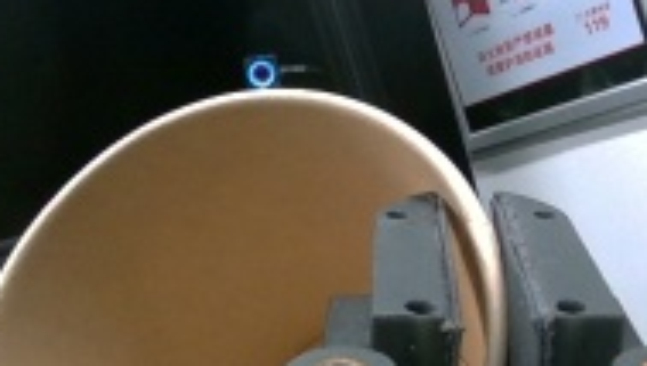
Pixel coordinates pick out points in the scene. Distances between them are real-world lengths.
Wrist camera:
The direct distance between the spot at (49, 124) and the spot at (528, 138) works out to 1.01 meters.
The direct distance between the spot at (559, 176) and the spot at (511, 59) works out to 0.29 meters.
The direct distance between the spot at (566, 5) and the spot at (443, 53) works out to 0.30 meters.
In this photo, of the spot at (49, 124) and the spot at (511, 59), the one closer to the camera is the spot at (49, 124).
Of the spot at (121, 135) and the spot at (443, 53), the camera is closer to the spot at (121, 135).
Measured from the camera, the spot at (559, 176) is 1.66 meters away.
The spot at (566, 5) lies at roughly 1.51 meters from the camera.
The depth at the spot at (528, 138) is 1.70 meters.
